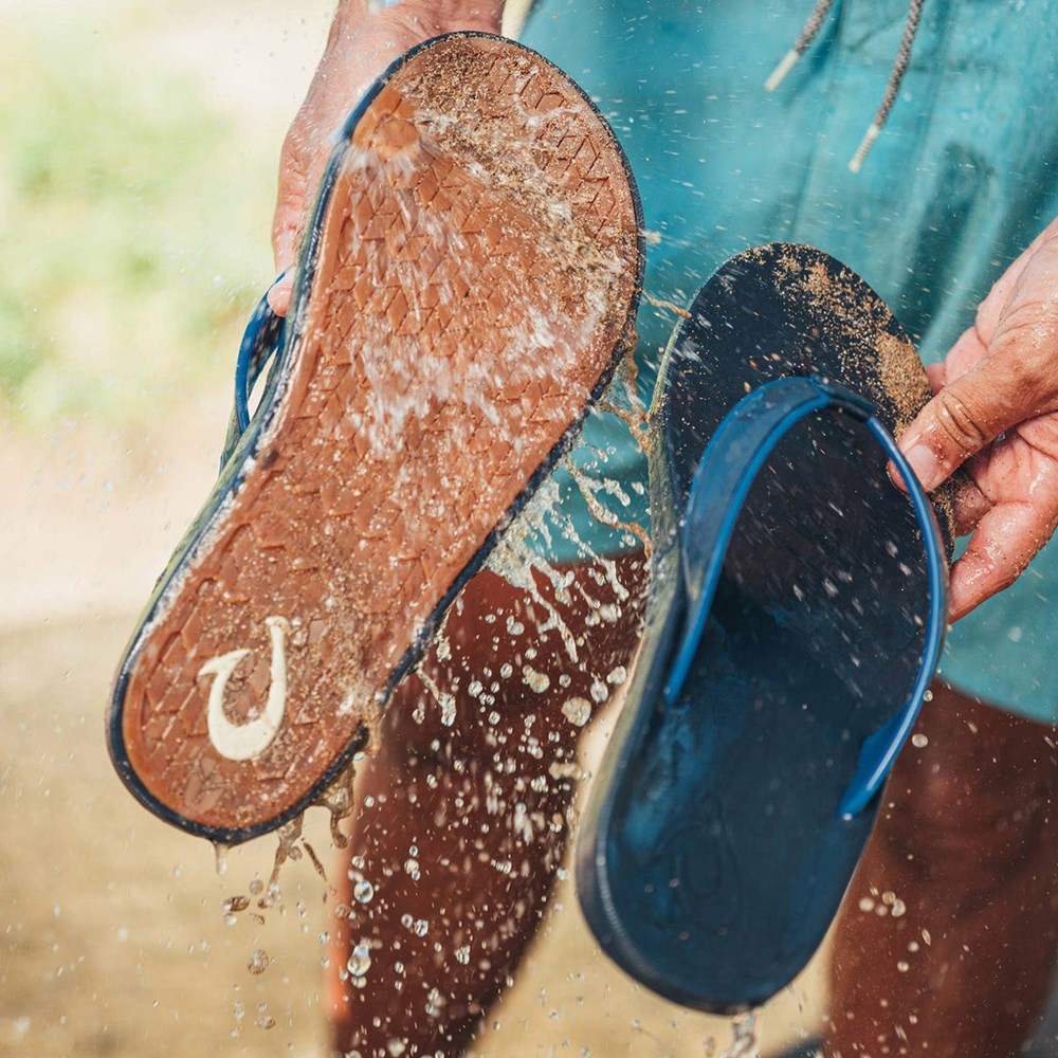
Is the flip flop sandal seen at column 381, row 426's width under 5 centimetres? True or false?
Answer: false
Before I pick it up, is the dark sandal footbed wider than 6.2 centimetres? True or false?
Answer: true
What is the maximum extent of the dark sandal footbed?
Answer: About 26.7 centimetres.
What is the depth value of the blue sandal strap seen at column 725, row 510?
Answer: I'd estimate 54.0 centimetres.
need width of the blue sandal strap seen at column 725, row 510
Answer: I'd put it at 8.8 centimetres.
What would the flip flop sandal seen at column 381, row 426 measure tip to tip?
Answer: around 29.3 centimetres
